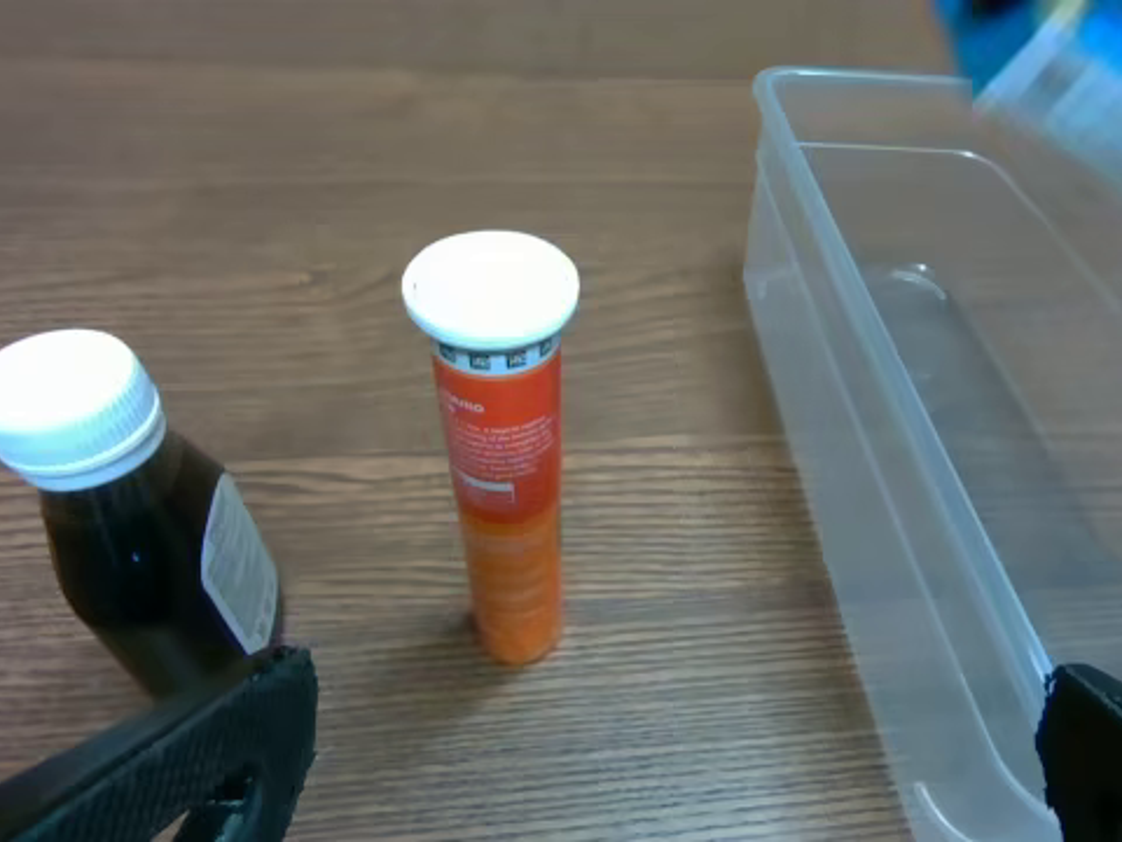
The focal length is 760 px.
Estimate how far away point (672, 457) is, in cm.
30.5
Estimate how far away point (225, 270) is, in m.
0.361
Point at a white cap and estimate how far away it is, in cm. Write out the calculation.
Position in the image: (61, 394)
Opposite edges: (23, 340), (111, 478)
Size in pixels = √((111 − 23)² + (478 − 340)²) = 164 px
Physical size ≈ 3.3 cm
Distance = focal length × physical size ÷ size in pixels = 760 × 3.3 ÷ 164 = 15.3 cm
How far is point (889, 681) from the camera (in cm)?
22.6
